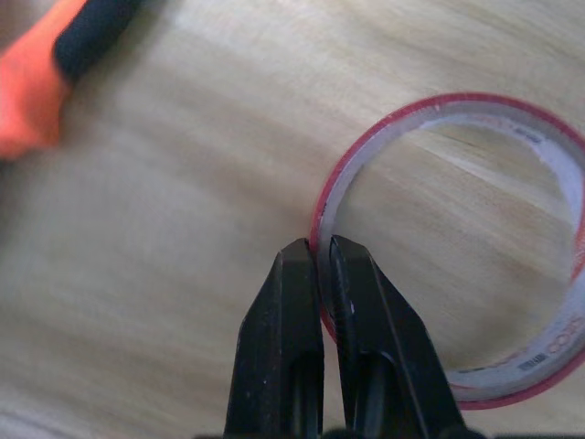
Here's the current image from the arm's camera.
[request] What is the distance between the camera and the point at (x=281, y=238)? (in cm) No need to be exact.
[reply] About 11cm from the camera.
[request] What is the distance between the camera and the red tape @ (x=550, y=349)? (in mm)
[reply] The red tape @ (x=550, y=349) sits about 97mm away.
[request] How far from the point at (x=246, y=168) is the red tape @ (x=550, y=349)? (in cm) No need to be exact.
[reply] The distance is about 10cm.
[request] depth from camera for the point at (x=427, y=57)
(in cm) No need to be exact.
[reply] The camera is 10cm from the point at (x=427, y=57).
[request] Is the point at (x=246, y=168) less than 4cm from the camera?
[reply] no
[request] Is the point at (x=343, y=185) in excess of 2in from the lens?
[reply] yes
